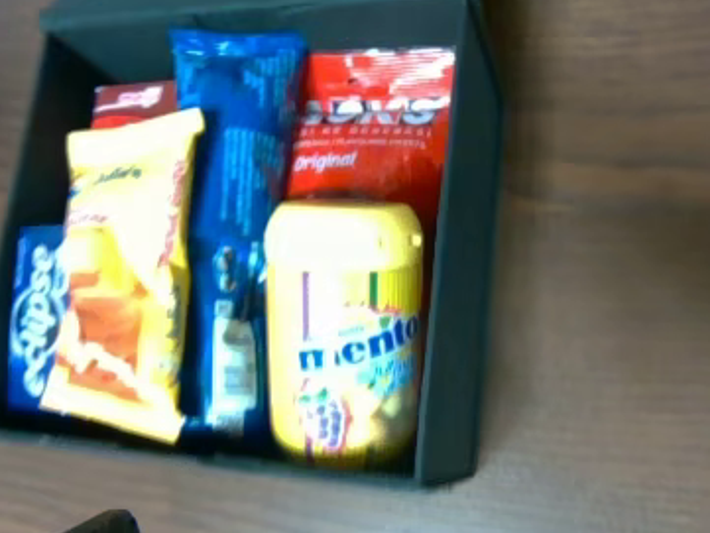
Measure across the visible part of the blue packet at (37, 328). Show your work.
Real size ~ 7.5 cm
Edge pixels: (29, 411), (47, 227)
Size in the image = sqrt((47 - 29)**2 + (411 - 227)**2) = 185 px
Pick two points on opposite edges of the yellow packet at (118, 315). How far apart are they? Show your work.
Real size ~ 11.6 cm
Edge pixels: (111, 424), (132, 123)
Size in the image = sqrt((132 - 111)**2 + (424 - 123)**2) = 302 px
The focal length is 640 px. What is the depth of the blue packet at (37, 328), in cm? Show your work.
Distance = focal length * real size / size in the image = 640 * 7.5 / 185 = 25.9 cm
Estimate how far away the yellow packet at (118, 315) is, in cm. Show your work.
Distance = focal length * real size / size in the image = 640 * 11.6 / 302 = 24.6 cm
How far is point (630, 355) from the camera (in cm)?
27.1
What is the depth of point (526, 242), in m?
0.291
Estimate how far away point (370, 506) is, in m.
0.285
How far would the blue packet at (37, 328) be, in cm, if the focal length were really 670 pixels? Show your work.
Distance = focal length * real size / size in the image = 670 * 7.5 / 185 = 27.2 cm
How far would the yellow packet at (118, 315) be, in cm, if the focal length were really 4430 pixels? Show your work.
Distance = focal length * real size / size in the image = 4430 * 11.6 / 302 = 170.2 cm
